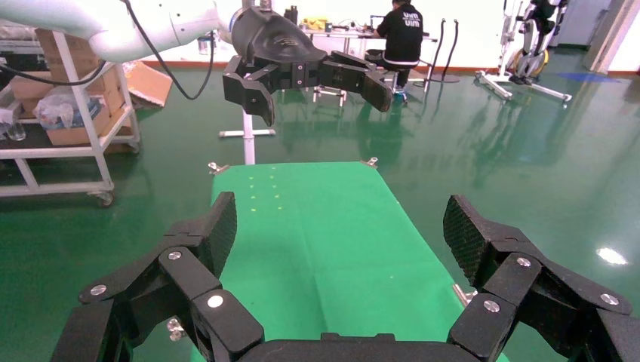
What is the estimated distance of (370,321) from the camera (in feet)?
2.233

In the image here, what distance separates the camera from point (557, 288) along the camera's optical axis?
0.313 feet

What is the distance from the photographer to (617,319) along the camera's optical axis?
0.081 meters

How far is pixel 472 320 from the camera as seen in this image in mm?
78

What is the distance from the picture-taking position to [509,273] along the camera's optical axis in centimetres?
9.5

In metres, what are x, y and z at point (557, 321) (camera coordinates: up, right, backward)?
(-0.039, 0.067, -0.093)

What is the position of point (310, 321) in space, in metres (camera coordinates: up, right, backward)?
(-0.286, -0.024, -0.684)

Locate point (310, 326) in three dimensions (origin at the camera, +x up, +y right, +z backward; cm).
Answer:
(-29.1, -2.4, -67.5)

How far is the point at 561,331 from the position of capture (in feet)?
0.306

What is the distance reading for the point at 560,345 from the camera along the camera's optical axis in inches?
3.73

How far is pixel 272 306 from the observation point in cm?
71.5

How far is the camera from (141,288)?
0.094 meters
